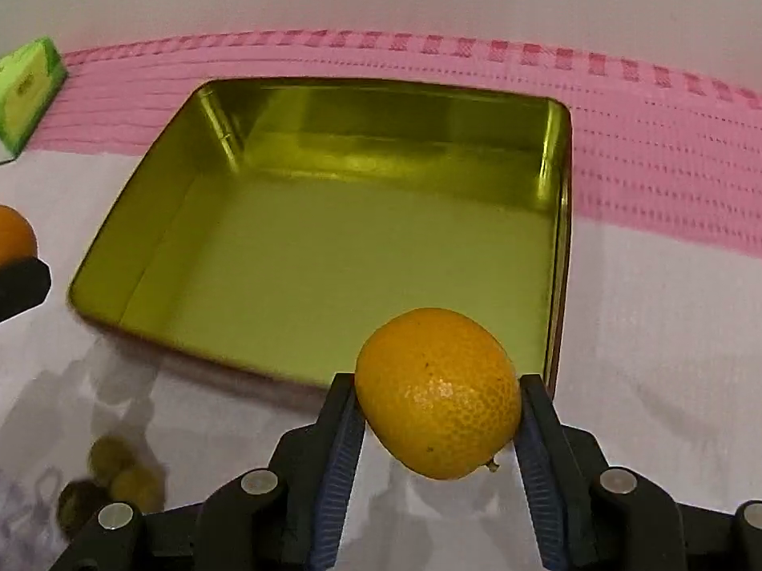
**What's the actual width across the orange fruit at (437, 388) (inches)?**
1.3 inches

